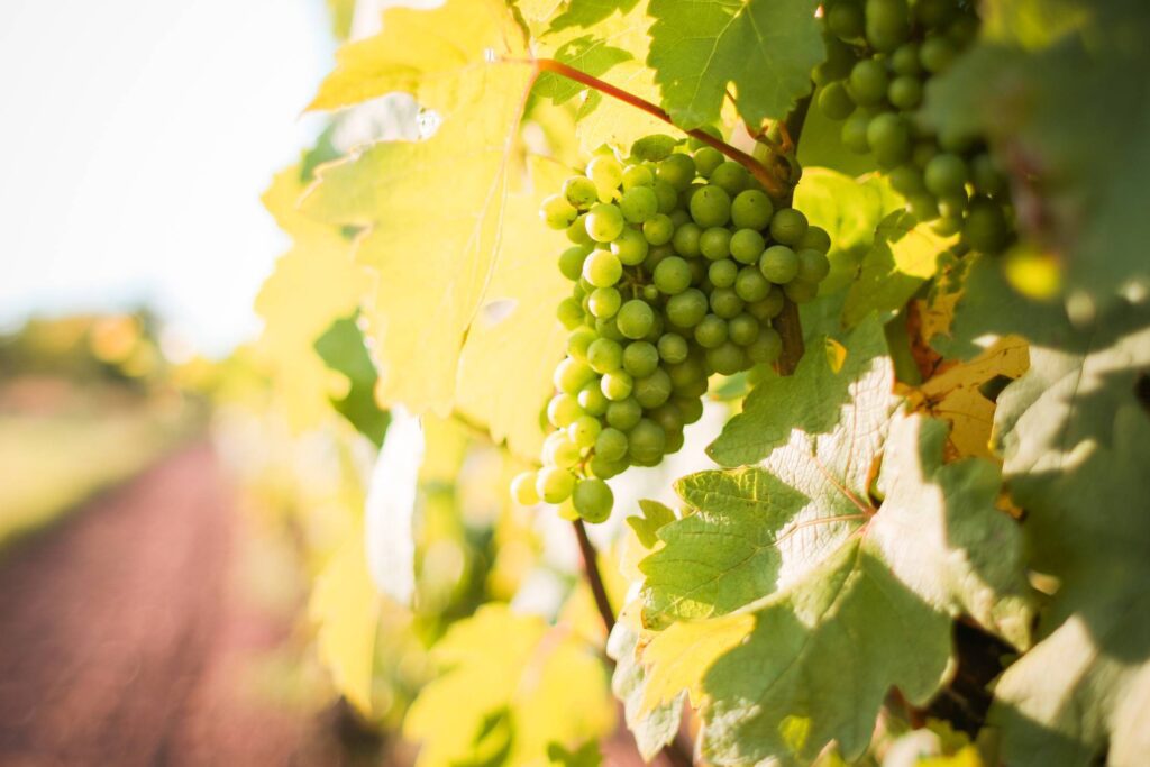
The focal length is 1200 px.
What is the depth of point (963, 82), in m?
0.286
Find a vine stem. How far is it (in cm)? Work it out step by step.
Position in the image: (665, 116)
Edge pixels: (525, 61), (786, 188)
Span in the image = √((786 − 525)² + (188 − 61)²) = 290 px
Actual span ≈ 9.9 cm
Distance from the camera = focal length × actual span ÷ span in the image = 1200 × 9.9 ÷ 290 = 41.0 cm
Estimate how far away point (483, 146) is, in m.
0.430
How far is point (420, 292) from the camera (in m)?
0.431
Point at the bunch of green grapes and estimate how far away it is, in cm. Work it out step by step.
Position in the image: (660, 307)
Edge pixels: (564, 500), (732, 162)
Span in the image = √((732 − 564)² + (500 − 162)²) = 377 px
Actual span ≈ 12.9 cm
Distance from the camera = focal length × actual span ÷ span in the image = 1200 × 12.9 ÷ 377 = 41.1 cm
